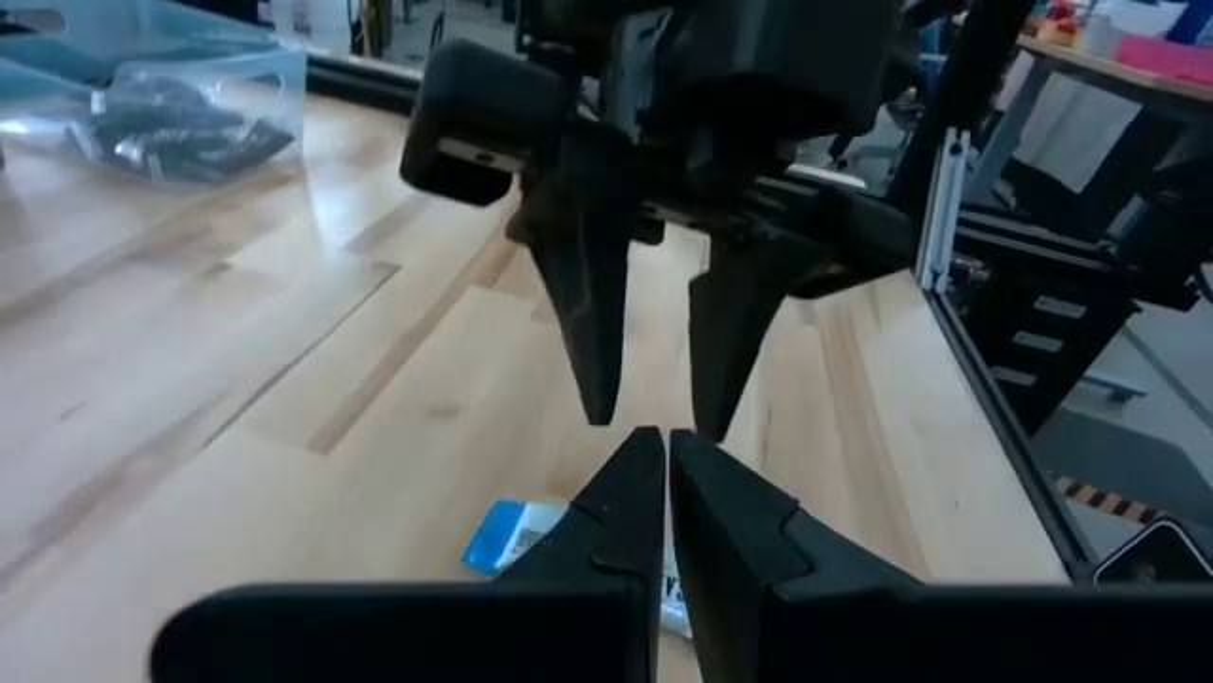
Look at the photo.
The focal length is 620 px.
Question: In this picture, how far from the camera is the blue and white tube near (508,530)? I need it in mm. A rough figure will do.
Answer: 230

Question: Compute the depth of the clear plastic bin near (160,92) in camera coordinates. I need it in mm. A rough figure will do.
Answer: 397

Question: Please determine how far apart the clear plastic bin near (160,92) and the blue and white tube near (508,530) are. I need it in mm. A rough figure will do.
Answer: 387

